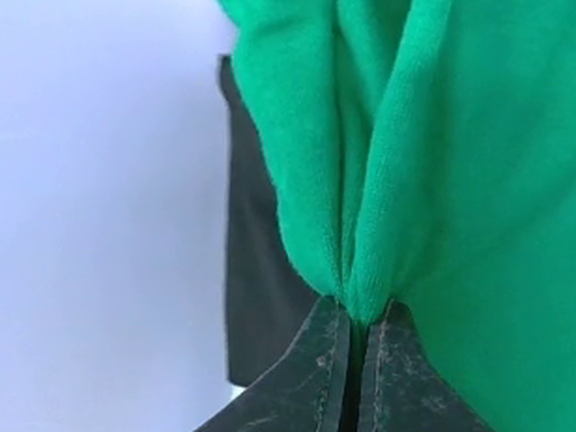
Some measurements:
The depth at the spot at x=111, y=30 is 0.402 metres.
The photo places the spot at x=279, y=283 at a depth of 0.403 metres.
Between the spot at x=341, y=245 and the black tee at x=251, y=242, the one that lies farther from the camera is the black tee at x=251, y=242.
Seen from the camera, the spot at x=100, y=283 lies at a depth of 0.403 metres.
